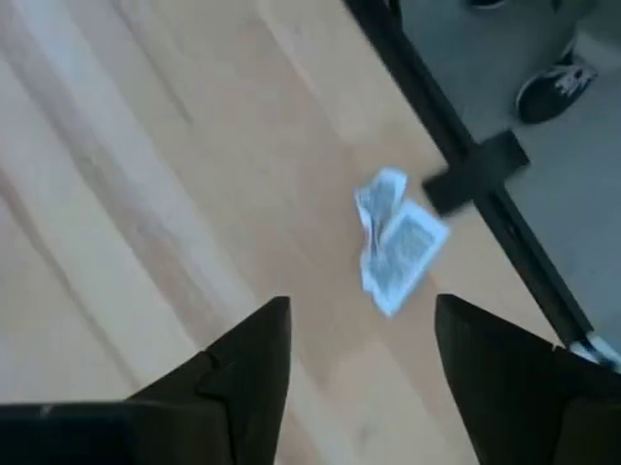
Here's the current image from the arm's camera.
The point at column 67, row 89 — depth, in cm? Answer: 24.5 centimetres.
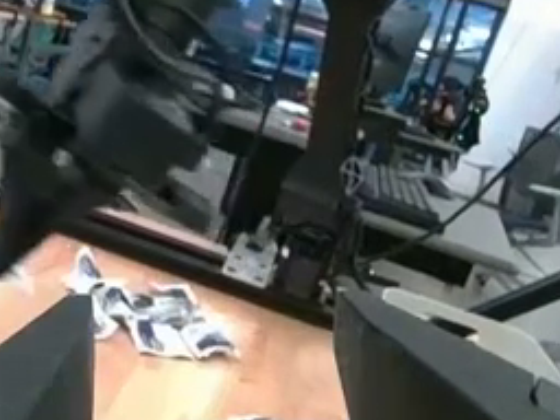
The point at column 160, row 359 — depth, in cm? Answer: 57.2 centimetres.
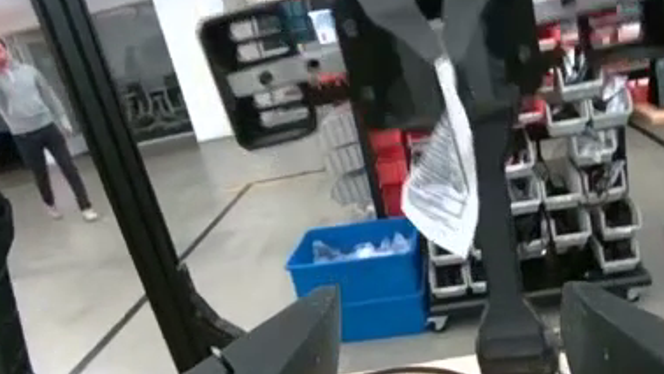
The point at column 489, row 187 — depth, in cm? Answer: 58.1 centimetres.
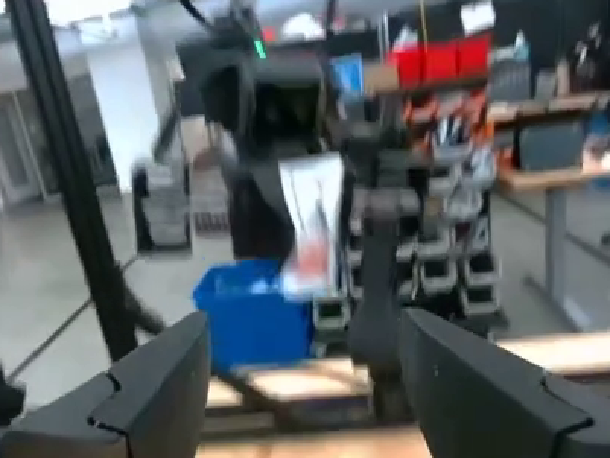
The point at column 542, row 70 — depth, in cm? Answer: 470.4 centimetres.
